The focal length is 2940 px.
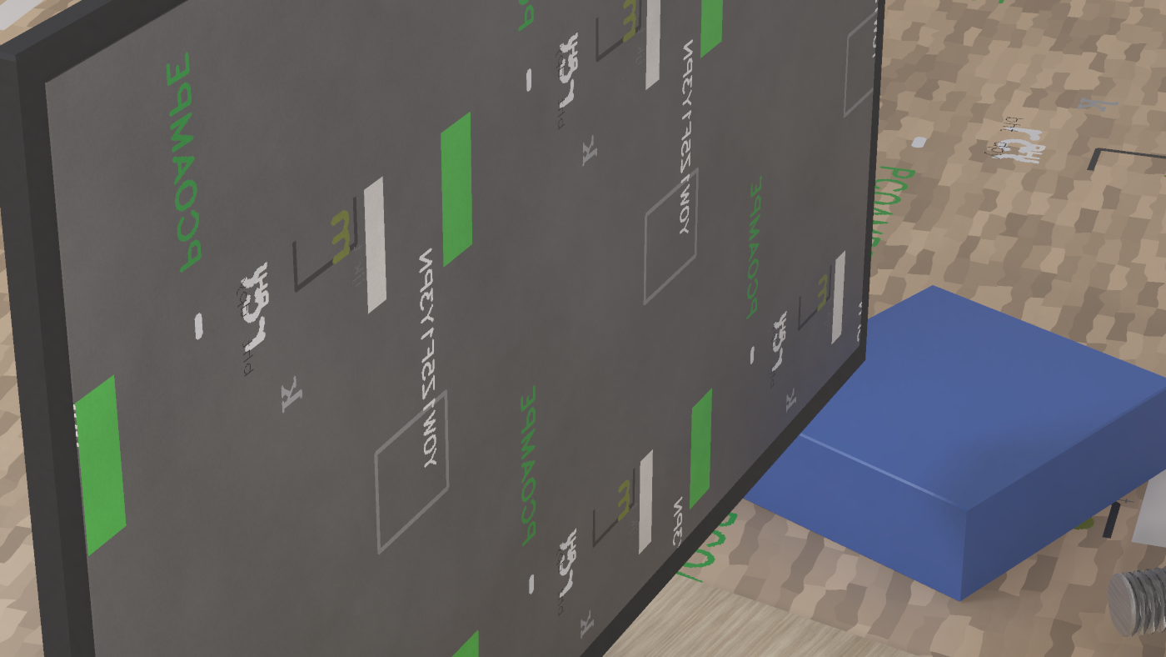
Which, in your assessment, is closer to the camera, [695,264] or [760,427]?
[695,264]

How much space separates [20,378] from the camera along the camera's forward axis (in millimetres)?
654

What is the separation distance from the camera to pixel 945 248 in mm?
1478

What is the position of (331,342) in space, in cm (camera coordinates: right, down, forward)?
(-6.6, 0.4, 76.6)

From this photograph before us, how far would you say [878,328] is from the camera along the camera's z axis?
1305 mm

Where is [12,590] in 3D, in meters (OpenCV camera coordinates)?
(-0.232, 0.107, 1.195)

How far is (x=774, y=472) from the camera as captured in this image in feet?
4.070

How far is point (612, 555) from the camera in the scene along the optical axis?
3.194 feet

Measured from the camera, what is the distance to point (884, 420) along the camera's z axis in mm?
1232

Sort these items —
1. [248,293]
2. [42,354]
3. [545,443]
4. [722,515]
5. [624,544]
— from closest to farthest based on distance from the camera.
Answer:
[42,354]
[248,293]
[545,443]
[624,544]
[722,515]

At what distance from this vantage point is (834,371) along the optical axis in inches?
44.88

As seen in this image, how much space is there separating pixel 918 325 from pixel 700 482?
301 millimetres

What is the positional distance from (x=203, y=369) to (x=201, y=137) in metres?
0.060

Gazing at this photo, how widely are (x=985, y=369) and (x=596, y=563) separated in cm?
35.8

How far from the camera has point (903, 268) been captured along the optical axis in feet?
4.785

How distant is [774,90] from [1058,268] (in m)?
0.478

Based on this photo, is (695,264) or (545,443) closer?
(545,443)

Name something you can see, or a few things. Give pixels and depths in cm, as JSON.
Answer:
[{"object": "box", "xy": [968, 443], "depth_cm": 121.5}]
